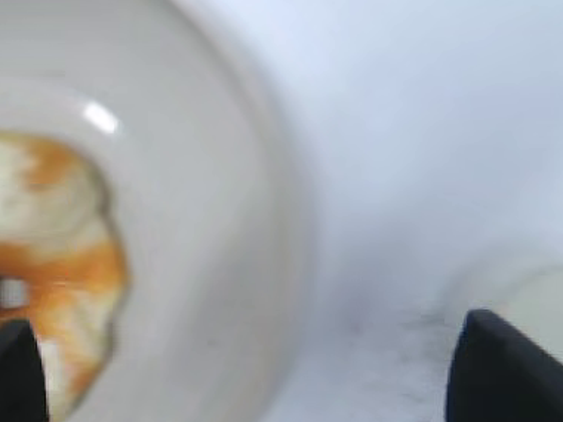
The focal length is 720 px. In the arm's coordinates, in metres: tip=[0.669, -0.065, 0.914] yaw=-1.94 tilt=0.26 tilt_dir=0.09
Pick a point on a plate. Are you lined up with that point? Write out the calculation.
Plate: pixel (242, 208)
Where the gripper would land: (285, 239)
Gap right in the picture ≈ -0.014 m
Gap up in the picture ≈ 0.011 m
Picture right, in the arm's axes = (cos(yaw), sin(yaw)) = (cos(-1.94), sin(-1.94)) = (-0.361, -0.933)
Picture up, in the arm's axes = (-sin(yaw), cos(yaw)) = (0.933, -0.361)
Move = gap right × picture right + gap up × picture up = -0.014 × (-0.361, -0.933) + 0.011 × (0.933, -0.361) = (0.015, 0.009) m
Goal = tip + move = (0.669, -0.065) + (0.015, 0.009) = (0.684, -0.056) m
Length of the move = √(0.015² + 0.009²) = 0.017 m
Lined up (within 0.02 m)? 0.017 < 0.02, so yes
